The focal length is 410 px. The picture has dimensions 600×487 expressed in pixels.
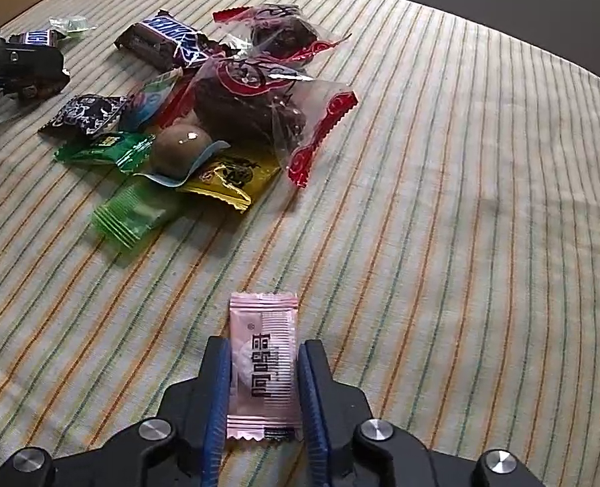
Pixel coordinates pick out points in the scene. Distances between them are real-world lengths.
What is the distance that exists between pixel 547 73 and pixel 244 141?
239 millimetres

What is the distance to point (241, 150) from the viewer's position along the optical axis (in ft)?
0.555

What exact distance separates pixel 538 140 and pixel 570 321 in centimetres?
11.3

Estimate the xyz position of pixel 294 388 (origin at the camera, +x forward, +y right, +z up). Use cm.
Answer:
(11.7, -0.1, -4.3)

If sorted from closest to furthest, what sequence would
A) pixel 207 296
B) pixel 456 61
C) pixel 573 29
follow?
pixel 207 296, pixel 456 61, pixel 573 29

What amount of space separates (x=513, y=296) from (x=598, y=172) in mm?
127

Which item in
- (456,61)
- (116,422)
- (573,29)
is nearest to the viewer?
(116,422)

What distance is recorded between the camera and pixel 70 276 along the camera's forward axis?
0.432 ft

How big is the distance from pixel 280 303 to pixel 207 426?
0.189 feet

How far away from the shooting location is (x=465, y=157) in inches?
7.33

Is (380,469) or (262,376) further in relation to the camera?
(262,376)

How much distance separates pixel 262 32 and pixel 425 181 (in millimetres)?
108

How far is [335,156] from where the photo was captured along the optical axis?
178mm

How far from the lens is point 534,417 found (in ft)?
0.388

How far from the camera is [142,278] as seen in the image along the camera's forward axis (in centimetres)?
13.5

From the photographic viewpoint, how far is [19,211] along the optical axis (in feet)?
0.472

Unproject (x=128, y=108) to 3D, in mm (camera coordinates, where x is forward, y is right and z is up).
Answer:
(166, -76, 61)

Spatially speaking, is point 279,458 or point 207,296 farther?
point 207,296

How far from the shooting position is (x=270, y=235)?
151 millimetres

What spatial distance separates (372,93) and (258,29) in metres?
0.068

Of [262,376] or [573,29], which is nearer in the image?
[262,376]

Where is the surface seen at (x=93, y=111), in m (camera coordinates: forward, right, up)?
(0.165, -0.093, 0.061)

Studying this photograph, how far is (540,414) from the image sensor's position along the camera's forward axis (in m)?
0.119
